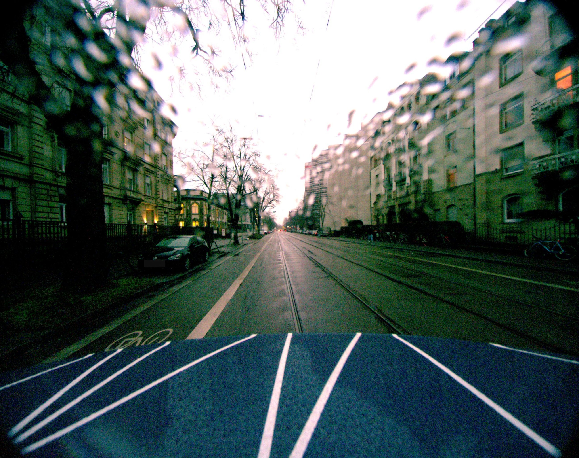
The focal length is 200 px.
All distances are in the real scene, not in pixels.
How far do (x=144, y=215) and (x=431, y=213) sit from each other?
1247 inches

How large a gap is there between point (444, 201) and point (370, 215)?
72.1ft

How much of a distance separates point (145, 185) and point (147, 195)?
3.75 ft

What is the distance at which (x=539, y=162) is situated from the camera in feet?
40.5

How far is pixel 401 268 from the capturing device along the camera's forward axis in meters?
8.30

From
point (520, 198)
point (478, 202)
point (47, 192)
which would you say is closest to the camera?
point (47, 192)

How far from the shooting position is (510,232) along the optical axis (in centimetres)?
1510

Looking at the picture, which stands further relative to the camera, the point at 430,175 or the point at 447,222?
the point at 430,175

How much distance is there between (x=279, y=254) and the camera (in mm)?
13213

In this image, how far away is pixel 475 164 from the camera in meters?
17.7

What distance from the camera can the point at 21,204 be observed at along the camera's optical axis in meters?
11.6

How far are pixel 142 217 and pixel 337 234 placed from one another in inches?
1213

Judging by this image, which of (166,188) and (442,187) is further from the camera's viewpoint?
(166,188)

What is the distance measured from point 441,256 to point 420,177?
16.5 m

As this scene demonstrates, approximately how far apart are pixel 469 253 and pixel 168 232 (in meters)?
20.5

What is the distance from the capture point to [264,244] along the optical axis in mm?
22604

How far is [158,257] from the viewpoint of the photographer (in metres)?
7.68

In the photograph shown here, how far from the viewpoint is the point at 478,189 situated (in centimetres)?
1730

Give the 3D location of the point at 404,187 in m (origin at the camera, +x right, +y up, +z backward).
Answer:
(15.96, 6.17, -28.57)

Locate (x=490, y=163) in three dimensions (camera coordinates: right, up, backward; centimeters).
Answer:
(1620, 549, -1646)

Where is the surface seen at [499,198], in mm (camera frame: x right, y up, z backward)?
(16403, 2579, -16002)

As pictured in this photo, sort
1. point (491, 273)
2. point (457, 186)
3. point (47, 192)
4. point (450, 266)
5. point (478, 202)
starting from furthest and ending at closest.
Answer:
point (457, 186) > point (478, 202) > point (47, 192) > point (450, 266) > point (491, 273)

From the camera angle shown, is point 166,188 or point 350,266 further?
point 166,188
